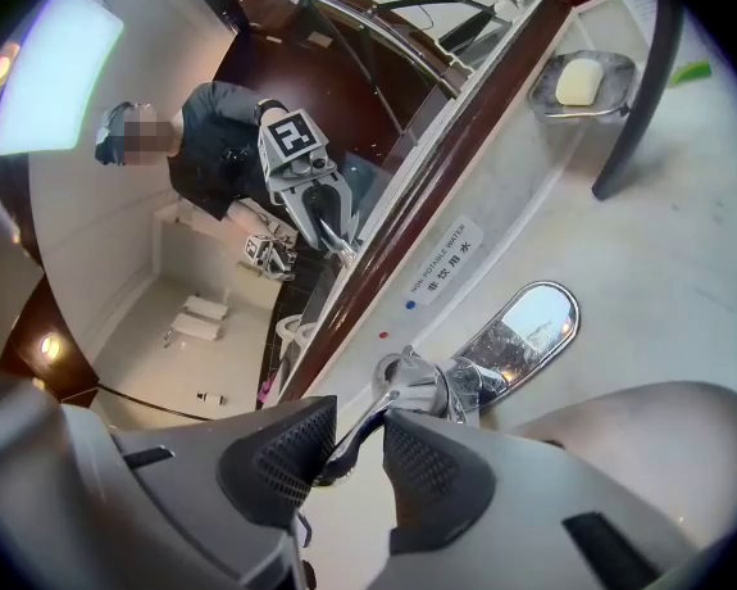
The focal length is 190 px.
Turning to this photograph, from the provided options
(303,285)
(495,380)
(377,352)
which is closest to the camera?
(495,380)

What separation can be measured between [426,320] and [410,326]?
2.1 centimetres

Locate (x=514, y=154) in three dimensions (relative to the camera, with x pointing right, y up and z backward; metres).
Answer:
(0.126, 0.124, -0.123)

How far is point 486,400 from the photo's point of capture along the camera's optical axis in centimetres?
14.9

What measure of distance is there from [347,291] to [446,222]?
0.110 meters

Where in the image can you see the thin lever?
(369,425)

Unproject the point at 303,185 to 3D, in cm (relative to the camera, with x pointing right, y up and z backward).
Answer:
(-9.5, 16.3, -25.5)

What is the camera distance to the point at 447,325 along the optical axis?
218mm

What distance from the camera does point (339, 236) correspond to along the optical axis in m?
0.281

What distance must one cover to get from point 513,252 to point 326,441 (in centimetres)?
23.1

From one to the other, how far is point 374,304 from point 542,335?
0.158 metres

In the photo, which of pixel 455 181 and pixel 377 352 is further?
pixel 377 352

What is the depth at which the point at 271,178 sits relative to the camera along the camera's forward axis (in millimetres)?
233

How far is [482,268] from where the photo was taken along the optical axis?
7.74 inches

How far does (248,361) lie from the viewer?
123.3cm

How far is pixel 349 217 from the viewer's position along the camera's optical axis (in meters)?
0.290

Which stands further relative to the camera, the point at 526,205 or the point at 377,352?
the point at 377,352

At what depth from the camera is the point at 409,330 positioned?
9.36 inches
